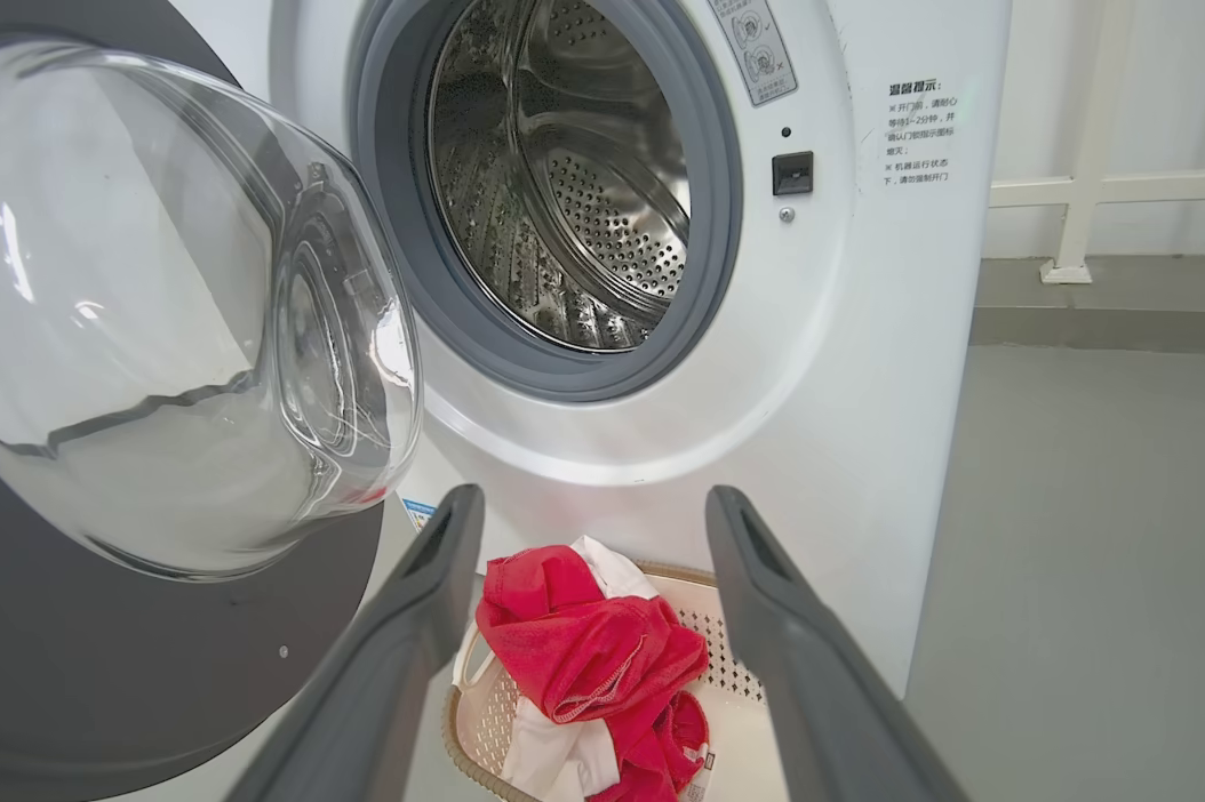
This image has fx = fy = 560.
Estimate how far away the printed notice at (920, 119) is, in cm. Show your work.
Physical span ≈ 4.7 cm
Endpoints: (914, 188), (925, 80)
Span in pixels = sqrt((925 - 914)^2 + (188 - 80)^2) = 109 px
Distance = focal length * physical span / span in pixels = 560 * 4.7 / 109 = 24.1 cm
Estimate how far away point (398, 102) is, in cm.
44.5
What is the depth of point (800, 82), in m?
0.28
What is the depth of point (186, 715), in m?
0.26
